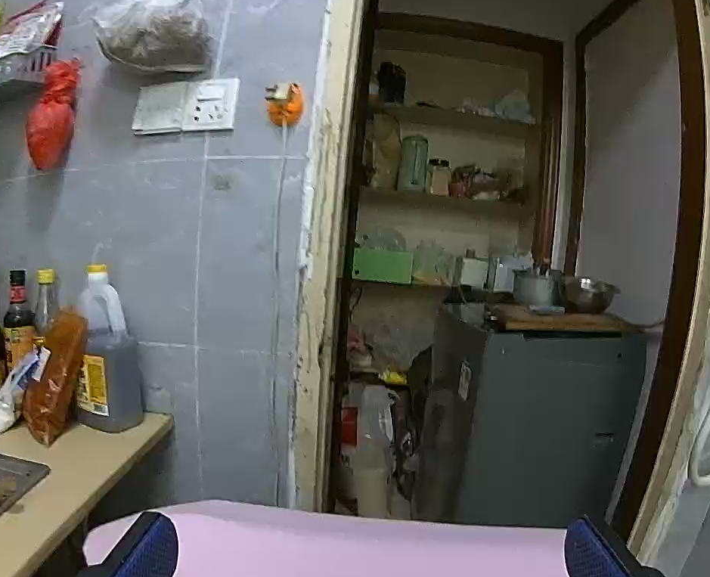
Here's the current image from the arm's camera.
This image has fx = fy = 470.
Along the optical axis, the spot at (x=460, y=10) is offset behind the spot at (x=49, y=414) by 1224 mm.
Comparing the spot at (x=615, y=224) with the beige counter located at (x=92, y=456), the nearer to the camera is the beige counter located at (x=92, y=456).
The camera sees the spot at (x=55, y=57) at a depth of 669 mm.
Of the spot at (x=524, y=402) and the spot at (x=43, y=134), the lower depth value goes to the spot at (x=43, y=134).
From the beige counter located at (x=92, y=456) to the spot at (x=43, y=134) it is 515 mm.
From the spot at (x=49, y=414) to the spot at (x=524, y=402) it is 1012 mm.
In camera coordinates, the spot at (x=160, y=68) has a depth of 623 mm.
